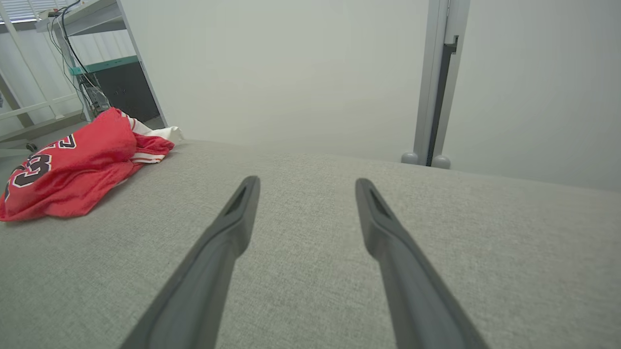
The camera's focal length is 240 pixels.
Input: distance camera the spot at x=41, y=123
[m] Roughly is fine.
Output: 2.18 metres
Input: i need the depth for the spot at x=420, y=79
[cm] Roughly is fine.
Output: 51 centimetres
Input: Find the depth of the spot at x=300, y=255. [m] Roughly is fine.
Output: 0.20 metres
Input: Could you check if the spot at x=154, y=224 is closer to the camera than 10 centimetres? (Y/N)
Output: N
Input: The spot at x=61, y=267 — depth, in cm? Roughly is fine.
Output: 22 centimetres
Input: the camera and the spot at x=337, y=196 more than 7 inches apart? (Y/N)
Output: Y
